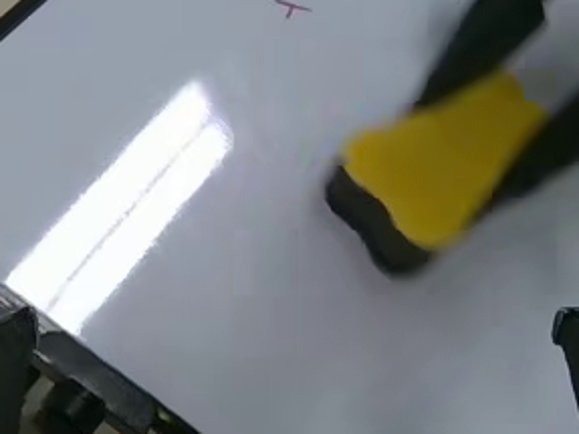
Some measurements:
Along the depth axis, the tiny reddish tick seen at (289, 9) lies beyond the whiteboard seen at (196, 303) by 4.8cm.
The whiteboard seen at (196, 303) and the tiny reddish tick seen at (289, 9) are 9.6cm apart.
The real-world distance between the spot at (313, 328) and the spot at (392, 382) is approximately 2.4cm.
As far as I can tell, the spot at (460, 350) is 20.4cm from the camera.
